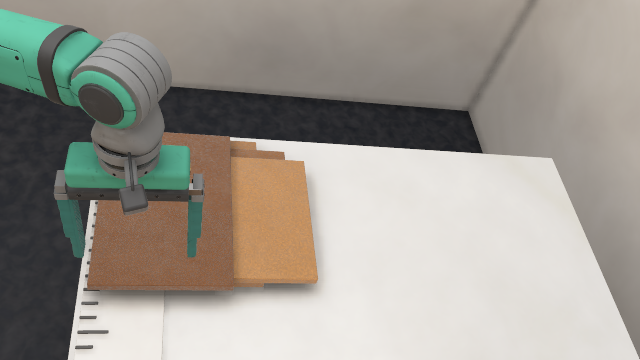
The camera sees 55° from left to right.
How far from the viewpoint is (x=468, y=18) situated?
2.358m

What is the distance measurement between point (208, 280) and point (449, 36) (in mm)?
1677

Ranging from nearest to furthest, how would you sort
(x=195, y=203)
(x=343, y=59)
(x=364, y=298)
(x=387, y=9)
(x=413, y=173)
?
1. (x=195, y=203)
2. (x=364, y=298)
3. (x=413, y=173)
4. (x=387, y=9)
5. (x=343, y=59)

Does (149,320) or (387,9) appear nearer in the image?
(149,320)

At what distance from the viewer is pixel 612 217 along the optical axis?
1848mm

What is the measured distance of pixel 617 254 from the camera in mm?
1820

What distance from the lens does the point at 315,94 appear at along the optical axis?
2594mm

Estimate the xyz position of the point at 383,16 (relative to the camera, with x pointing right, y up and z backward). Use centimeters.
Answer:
(23.9, 61.5, -230.6)

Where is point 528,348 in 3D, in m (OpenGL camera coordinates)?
(0.412, -0.333, -1.211)

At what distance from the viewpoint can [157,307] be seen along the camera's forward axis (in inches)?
42.90

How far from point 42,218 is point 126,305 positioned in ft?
3.503

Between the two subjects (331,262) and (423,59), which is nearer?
(331,262)

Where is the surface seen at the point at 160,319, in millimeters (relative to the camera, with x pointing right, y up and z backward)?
(-281, -245, -1077)

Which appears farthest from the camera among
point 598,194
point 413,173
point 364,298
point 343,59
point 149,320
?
point 343,59

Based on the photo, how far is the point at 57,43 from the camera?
565mm

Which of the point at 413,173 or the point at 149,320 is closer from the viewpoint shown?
the point at 149,320

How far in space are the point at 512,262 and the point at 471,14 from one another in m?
1.305

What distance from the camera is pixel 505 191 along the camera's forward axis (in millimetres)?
1464

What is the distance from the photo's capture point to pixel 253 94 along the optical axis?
254.6cm

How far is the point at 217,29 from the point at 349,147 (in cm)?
106.0

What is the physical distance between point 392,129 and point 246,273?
5.194 feet

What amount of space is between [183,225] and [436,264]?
1.730 feet

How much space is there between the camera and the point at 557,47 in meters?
2.155
